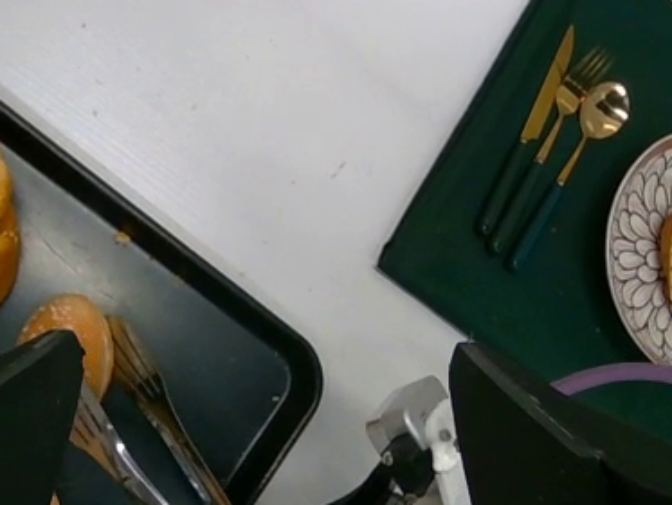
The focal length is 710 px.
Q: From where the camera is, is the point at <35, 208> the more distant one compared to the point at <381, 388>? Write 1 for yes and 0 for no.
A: 0
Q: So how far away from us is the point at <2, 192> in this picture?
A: The depth is 0.343 m.
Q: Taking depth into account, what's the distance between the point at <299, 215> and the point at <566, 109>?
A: Straight line: 0.241 m.
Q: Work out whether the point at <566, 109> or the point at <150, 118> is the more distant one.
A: It's the point at <566, 109>.
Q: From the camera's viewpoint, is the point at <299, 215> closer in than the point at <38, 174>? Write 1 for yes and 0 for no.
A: 0
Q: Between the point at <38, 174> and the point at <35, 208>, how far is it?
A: Close to 0.021 m.
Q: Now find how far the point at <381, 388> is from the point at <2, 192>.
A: 0.291 m
